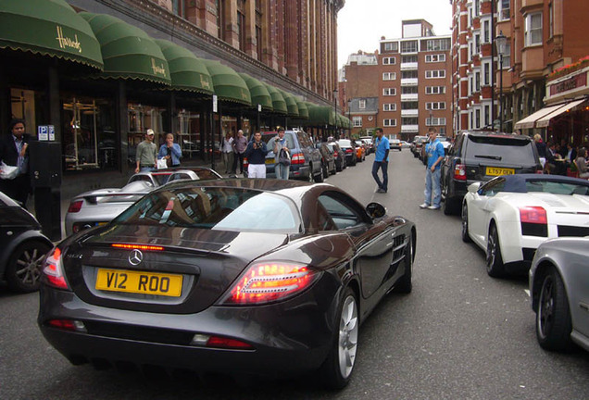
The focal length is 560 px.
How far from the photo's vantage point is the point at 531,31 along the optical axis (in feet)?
95.0

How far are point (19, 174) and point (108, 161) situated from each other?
8.58 metres

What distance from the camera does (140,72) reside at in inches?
578

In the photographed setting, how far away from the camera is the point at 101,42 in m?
14.3

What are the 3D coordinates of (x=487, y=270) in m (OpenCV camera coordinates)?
(2.50, 0.92, 7.22)

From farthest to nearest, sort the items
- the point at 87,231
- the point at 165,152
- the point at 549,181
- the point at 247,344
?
the point at 165,152, the point at 549,181, the point at 87,231, the point at 247,344

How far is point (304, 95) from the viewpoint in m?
53.0

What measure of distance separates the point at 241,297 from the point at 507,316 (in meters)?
3.40

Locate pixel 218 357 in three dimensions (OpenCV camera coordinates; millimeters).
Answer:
(-422, 872, 3078)

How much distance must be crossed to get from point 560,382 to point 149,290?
2876 mm

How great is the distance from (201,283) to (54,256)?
3.86ft

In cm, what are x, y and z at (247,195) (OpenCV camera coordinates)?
(-34, -3, 409)

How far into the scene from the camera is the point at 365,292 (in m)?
4.36

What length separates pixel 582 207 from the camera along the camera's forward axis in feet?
20.5

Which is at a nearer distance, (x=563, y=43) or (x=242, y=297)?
(x=242, y=297)

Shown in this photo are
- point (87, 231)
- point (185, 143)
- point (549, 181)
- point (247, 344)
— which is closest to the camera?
point (247, 344)

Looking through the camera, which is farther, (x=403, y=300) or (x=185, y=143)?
(x=185, y=143)

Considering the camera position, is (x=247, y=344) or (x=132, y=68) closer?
(x=247, y=344)

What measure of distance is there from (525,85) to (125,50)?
24.5 meters

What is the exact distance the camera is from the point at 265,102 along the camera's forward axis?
28.8 metres

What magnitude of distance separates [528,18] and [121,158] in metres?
22.4

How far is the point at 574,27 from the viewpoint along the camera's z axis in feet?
83.5

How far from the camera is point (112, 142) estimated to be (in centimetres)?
1809
